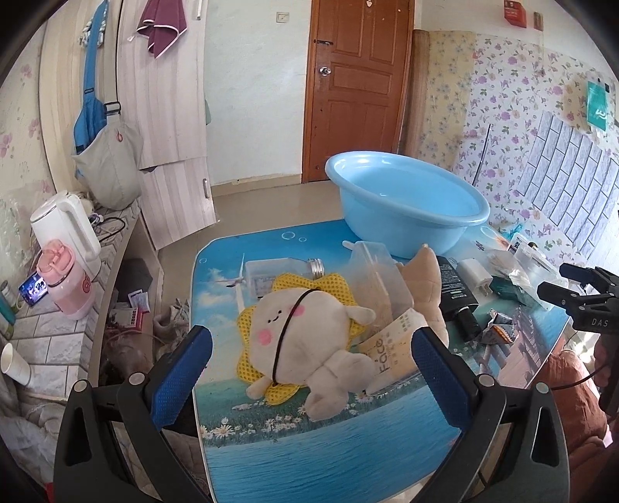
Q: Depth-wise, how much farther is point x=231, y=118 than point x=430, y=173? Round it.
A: Depth difference is 89 cm.
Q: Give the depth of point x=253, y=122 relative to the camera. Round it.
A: Roughly 134 cm from the viewpoint.
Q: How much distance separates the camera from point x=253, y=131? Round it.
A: Around 139 cm.
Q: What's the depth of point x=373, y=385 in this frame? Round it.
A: Depth: 16 cm.
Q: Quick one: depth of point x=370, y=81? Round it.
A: It's roughly 137 cm from the lens.
